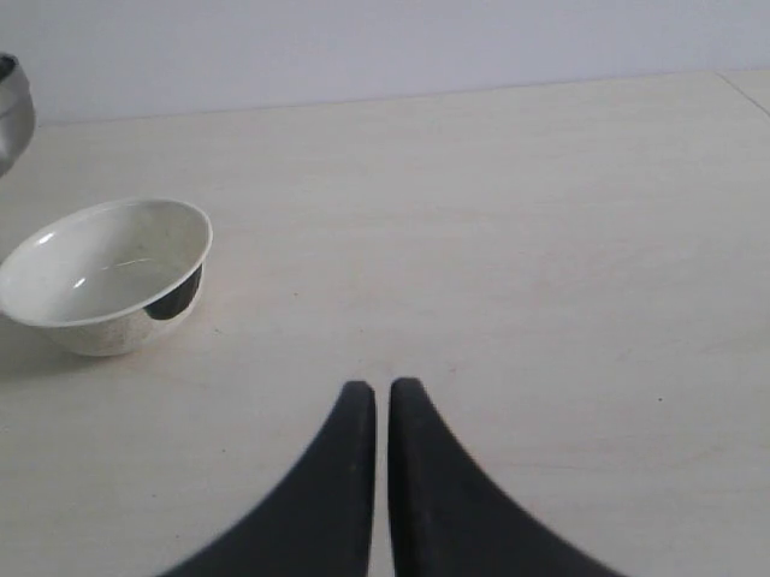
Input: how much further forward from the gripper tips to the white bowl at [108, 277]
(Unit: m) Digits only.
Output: 0.284
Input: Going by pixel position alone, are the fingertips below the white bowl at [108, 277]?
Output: yes
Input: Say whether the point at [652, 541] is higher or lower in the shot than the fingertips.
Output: lower
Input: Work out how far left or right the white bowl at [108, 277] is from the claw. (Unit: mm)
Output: left 186
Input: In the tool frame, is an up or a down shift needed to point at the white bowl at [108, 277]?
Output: down
